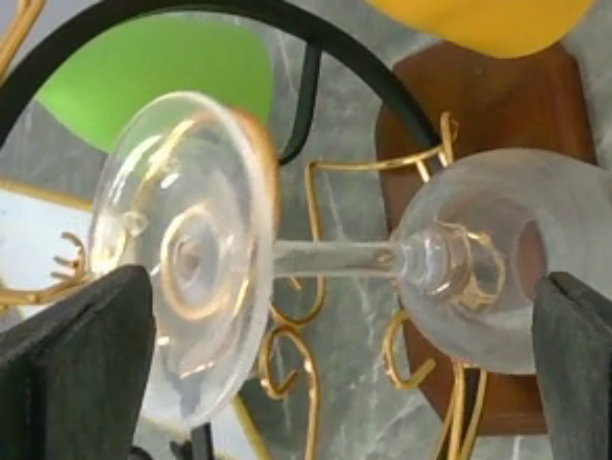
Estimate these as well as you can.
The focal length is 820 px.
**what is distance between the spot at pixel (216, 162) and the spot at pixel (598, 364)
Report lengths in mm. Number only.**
86

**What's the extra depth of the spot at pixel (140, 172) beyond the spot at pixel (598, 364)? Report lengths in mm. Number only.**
75

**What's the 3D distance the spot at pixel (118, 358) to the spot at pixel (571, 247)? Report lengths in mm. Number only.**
145

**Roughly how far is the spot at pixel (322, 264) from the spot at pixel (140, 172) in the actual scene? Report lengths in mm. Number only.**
47

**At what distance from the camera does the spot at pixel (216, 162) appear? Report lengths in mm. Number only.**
165

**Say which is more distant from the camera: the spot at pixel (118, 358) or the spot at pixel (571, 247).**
spot at pixel (571, 247)

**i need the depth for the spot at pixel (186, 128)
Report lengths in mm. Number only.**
173

